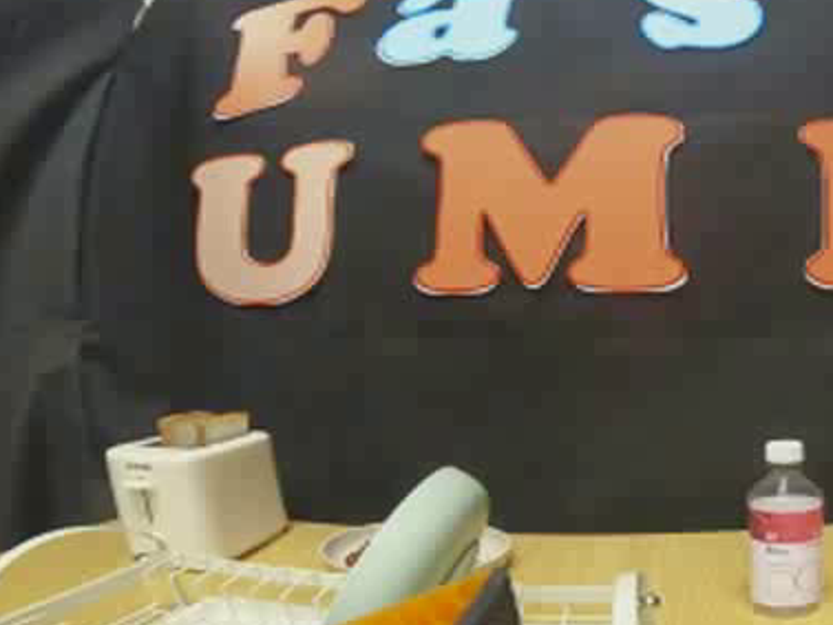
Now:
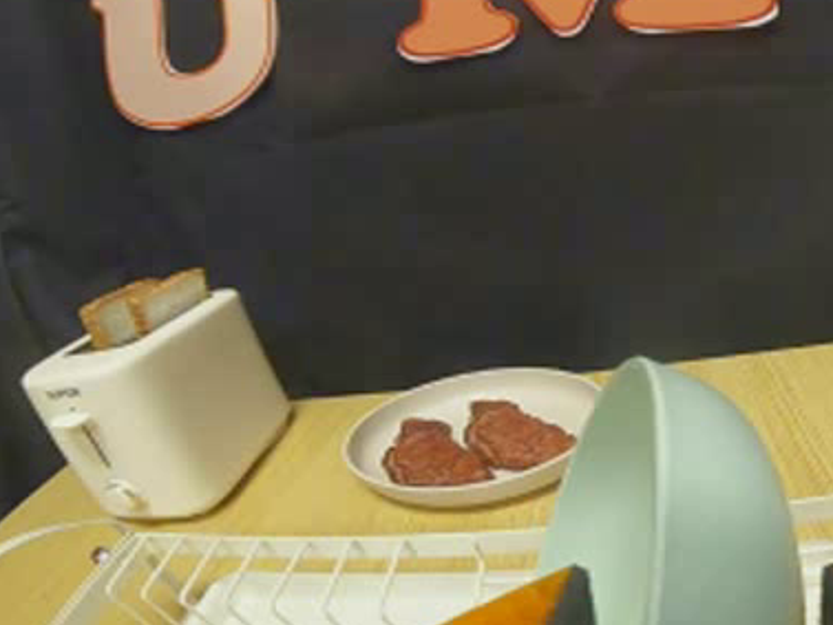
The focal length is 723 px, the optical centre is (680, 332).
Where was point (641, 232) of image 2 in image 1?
[571, 436]
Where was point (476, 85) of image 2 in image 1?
[465, 315]
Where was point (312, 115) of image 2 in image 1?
[346, 318]
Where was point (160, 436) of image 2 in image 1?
[197, 512]
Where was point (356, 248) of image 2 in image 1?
[362, 419]
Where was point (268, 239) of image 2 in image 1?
[298, 403]
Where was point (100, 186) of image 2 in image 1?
[171, 330]
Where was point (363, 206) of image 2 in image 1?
[372, 389]
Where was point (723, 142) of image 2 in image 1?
[638, 374]
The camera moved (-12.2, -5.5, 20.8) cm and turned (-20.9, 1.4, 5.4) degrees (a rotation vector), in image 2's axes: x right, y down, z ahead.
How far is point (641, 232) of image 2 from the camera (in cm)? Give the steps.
Same point in image 1: (571, 436)
Lens distortion: too large to triangulate
Depth by eye ≈ 67.3 cm
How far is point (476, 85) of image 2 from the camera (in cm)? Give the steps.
Same point in image 1: (465, 315)
Lens distortion: too large to triangulate
Depth by eye ≈ 61.4 cm
